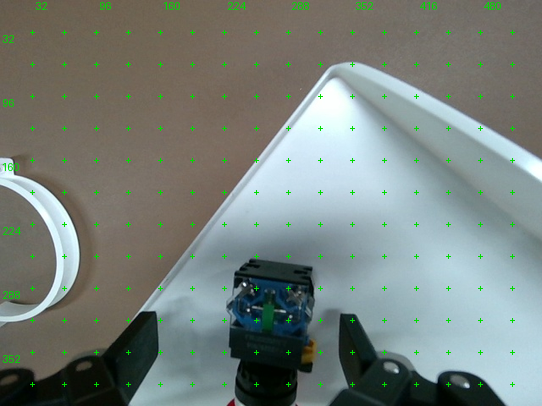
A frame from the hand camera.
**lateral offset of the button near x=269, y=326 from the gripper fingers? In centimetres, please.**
Looks like 0.9 centimeters to the right.

